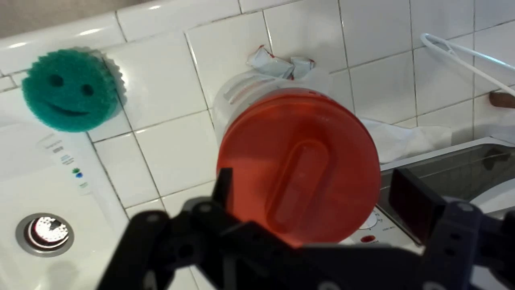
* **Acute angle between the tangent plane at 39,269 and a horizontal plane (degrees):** 4 degrees
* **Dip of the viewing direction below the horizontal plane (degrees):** 69 degrees
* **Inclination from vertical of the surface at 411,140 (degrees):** 75 degrees
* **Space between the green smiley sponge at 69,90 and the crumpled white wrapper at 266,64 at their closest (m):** 0.17m
